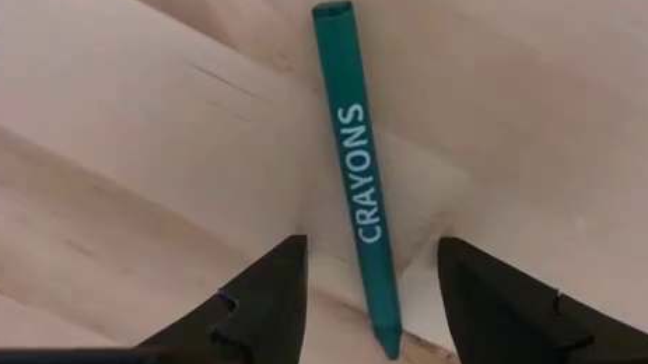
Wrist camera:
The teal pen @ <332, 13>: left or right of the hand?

Left

